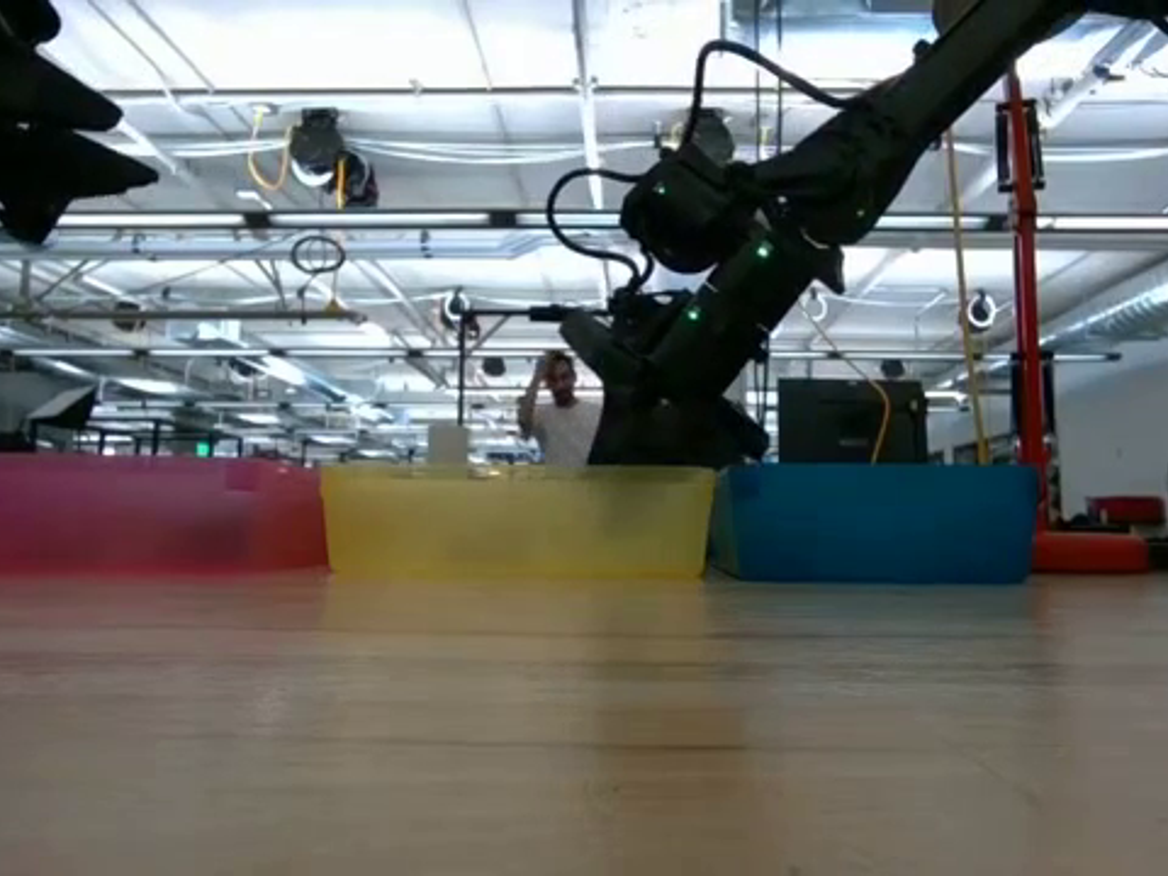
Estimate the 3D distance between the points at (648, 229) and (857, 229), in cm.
14.0
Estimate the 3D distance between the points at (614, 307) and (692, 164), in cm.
11.1
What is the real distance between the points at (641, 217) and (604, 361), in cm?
13.3
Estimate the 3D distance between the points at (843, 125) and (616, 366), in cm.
20.4
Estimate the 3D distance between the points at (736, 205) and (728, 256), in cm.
3.6
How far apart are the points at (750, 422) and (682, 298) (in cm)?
10.3
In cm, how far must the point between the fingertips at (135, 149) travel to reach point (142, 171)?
2.2
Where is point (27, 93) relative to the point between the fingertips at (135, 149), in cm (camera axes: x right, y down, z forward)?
-2.5, -1.2, -3.8
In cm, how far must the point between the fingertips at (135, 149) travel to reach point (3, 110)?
5.3
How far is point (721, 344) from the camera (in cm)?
51.3
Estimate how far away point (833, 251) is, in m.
0.497
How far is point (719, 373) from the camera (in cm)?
52.2
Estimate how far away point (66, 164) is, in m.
0.416
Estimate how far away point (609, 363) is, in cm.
47.5
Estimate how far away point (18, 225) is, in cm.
44.1
